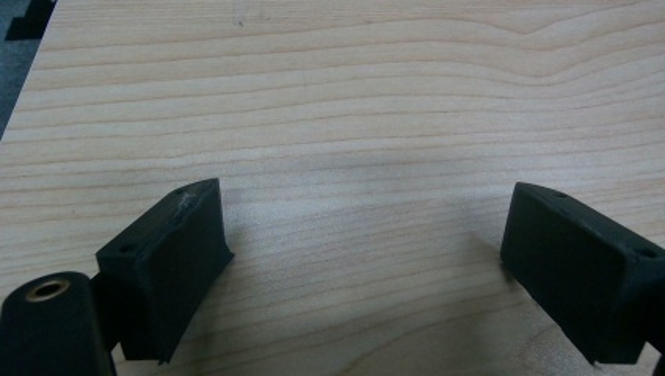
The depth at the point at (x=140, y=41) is 5 inches.
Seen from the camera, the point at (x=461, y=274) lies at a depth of 4 inches.
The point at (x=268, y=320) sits 4 inches from the camera.
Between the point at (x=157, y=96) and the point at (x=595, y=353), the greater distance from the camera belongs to the point at (x=157, y=96).
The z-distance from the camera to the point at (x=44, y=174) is 4 inches.
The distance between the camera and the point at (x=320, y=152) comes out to 5 inches.
